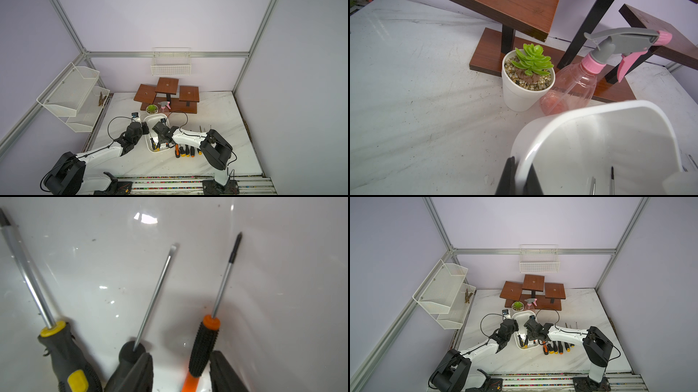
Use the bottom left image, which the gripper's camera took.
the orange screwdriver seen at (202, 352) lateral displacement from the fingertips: right 1.5 cm
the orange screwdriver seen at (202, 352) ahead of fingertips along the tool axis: 1.0 cm
